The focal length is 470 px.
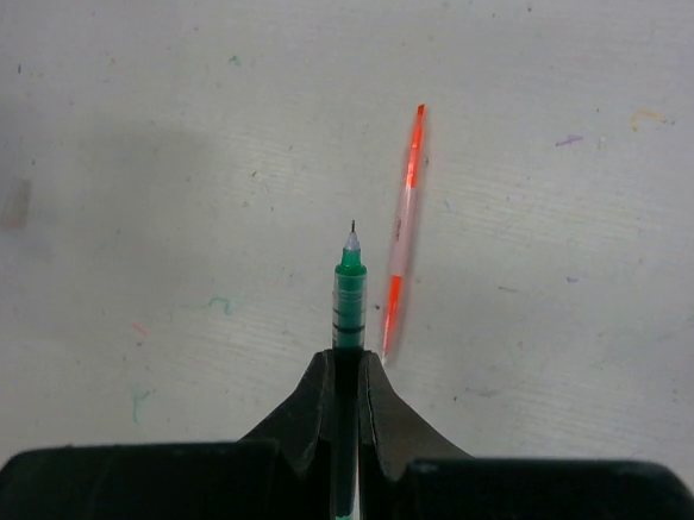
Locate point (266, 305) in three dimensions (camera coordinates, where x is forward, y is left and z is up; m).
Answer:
(0.282, 0.049, -0.027)

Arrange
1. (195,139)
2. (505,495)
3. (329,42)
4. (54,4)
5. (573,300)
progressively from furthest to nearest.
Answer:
1. (54,4)
2. (195,139)
3. (329,42)
4. (573,300)
5. (505,495)

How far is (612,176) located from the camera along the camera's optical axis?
0.778 ft

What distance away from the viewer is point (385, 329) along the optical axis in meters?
0.266

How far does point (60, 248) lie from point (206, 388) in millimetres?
140

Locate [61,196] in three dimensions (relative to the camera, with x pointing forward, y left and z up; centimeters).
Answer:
(31.4, 19.2, 4.2)

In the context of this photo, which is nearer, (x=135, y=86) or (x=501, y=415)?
(x=501, y=415)

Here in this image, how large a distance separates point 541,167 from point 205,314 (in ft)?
0.697

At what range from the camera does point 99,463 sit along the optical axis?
33 mm

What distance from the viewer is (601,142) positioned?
238mm

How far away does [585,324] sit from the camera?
0.241 metres

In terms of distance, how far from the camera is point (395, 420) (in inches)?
3.52

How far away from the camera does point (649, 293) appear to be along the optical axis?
0.234 m

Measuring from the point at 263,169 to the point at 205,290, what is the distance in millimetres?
83

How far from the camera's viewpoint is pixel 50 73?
313 mm

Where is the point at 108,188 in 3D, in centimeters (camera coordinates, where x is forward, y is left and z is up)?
(30.5, 15.5, 4.6)

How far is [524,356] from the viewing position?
0.816 feet

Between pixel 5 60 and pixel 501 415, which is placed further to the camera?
pixel 5 60

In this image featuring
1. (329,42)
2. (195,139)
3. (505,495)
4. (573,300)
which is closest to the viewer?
(505,495)

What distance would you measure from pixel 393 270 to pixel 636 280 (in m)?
0.125

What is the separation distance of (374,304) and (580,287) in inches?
4.32

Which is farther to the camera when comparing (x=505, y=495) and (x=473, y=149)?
(x=473, y=149)

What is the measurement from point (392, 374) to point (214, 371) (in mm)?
111
